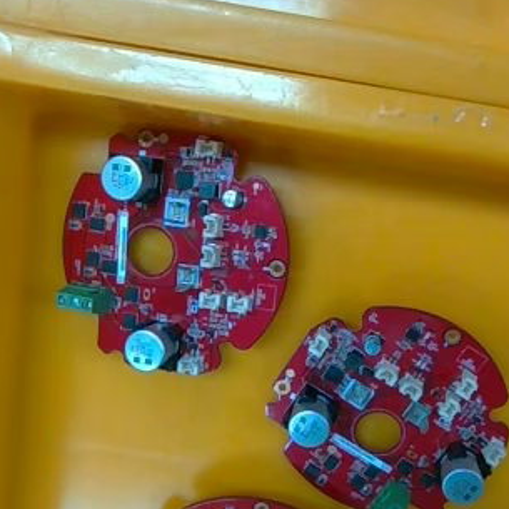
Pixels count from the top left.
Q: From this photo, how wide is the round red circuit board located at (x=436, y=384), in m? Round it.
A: I'd put it at 0.09 m.
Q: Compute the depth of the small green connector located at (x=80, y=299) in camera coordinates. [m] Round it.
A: It's roughly 0.25 m from the lens.
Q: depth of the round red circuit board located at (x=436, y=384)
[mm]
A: It's roughly 255 mm from the lens.
